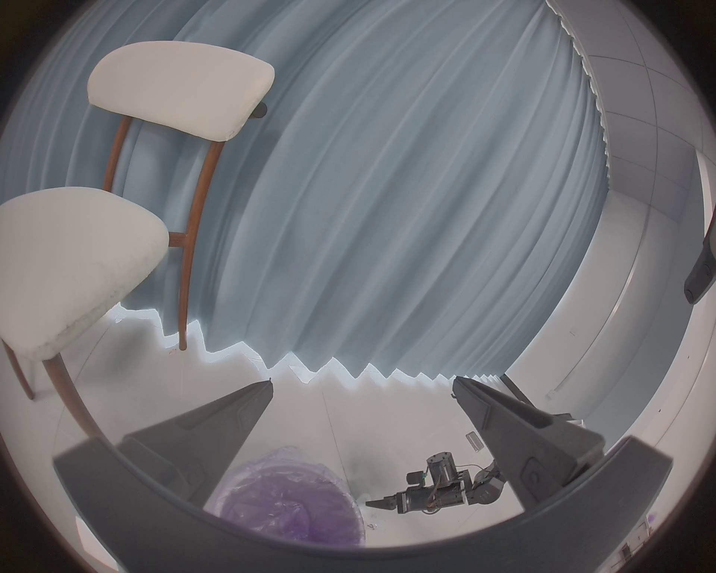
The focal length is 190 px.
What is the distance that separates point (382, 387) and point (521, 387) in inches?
77.11

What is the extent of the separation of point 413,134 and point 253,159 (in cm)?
45.1

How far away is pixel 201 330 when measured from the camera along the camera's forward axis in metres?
0.557

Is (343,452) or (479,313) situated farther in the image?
(479,313)

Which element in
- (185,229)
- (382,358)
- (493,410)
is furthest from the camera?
(382,358)

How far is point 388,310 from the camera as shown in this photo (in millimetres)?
717

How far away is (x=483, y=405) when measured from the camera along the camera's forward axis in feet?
0.215

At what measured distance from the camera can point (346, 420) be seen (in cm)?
61.7

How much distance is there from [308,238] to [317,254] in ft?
0.168

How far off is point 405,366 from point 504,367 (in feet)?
5.183

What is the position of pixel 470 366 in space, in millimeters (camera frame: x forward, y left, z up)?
(1255, -842, -603)

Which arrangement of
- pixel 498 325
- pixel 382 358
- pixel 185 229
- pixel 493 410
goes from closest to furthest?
pixel 493 410, pixel 185 229, pixel 382 358, pixel 498 325

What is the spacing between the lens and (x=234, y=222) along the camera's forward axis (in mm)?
389

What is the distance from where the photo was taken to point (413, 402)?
875 mm

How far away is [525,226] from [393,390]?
3.403 ft

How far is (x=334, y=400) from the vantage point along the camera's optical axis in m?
0.675

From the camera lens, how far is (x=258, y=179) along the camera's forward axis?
345 mm

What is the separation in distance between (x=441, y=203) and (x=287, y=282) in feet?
1.848

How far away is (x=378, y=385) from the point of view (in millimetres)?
873

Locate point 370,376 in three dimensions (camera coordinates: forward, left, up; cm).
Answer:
(89.9, -6.2, -44.8)

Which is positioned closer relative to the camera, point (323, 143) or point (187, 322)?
point (323, 143)

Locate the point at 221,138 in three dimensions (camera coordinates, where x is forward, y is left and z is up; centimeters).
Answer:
(22.2, 22.3, 24.1)

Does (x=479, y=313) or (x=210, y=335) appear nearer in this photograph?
(x=210, y=335)
